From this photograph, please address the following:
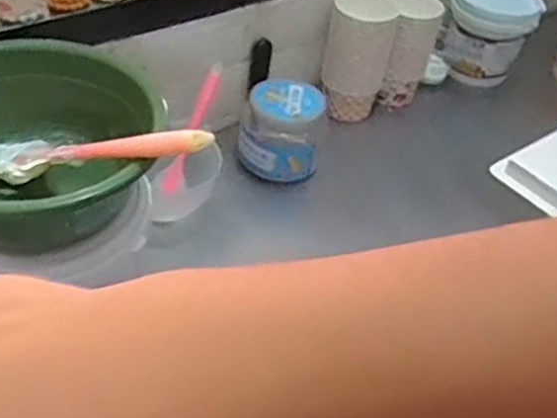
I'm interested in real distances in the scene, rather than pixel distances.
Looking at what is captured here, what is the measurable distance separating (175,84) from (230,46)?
0.283ft

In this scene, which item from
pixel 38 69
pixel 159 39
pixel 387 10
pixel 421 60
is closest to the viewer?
pixel 38 69

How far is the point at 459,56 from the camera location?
1.072 metres

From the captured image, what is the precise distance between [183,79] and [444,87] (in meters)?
0.436

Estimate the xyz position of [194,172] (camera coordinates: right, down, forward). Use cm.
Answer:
(-9.9, -4.3, 81.8)

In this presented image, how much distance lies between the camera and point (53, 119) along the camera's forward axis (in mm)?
659

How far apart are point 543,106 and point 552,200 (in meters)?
0.455

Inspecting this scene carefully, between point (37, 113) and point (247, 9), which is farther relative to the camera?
point (247, 9)

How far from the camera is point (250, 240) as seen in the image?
36.46 inches

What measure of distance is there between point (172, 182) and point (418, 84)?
16.55 inches

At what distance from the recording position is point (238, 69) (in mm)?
882

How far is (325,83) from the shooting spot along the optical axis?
0.953 m

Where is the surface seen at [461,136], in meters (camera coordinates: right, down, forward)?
(0.270, -0.106, 1.045)

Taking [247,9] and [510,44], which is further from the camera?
[510,44]

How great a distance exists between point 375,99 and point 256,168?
0.743 feet

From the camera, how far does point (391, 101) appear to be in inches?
39.87

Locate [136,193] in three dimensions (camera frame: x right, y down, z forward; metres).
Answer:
(-0.137, -0.015, 0.675)

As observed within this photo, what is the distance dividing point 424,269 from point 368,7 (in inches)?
30.46

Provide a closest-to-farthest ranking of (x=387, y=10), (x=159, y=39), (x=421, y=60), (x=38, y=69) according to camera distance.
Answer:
(x=38, y=69)
(x=159, y=39)
(x=387, y=10)
(x=421, y=60)

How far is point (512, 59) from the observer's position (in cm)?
105.6

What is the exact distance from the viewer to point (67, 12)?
0.690 m

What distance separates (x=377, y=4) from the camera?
0.895 m

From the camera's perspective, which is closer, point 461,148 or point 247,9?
point 247,9
